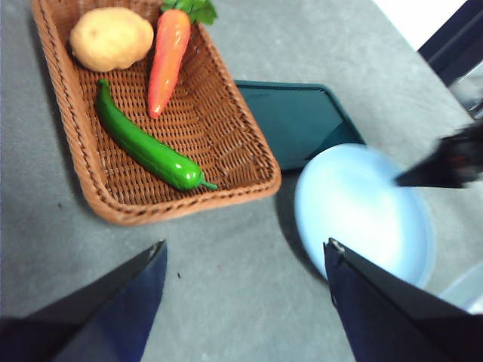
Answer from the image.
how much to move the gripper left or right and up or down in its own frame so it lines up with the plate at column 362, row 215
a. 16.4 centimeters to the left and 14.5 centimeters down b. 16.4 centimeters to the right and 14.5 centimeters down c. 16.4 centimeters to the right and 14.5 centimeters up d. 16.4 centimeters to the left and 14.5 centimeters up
b

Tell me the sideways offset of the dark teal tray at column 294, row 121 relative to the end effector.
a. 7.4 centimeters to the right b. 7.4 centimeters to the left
a

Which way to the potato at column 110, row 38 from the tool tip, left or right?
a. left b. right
a

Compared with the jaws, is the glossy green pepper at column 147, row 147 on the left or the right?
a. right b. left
b

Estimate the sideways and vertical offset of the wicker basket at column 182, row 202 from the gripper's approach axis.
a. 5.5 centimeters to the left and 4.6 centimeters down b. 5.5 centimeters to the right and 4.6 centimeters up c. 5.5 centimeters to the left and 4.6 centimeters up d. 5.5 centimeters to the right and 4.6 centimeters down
a

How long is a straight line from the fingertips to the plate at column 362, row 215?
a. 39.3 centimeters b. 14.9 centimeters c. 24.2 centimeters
a

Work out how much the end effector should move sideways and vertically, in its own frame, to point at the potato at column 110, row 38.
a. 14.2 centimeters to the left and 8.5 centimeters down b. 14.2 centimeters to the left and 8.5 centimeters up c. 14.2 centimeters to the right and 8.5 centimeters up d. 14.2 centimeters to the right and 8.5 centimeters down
b

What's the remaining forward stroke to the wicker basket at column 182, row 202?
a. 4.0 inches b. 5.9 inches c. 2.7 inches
b

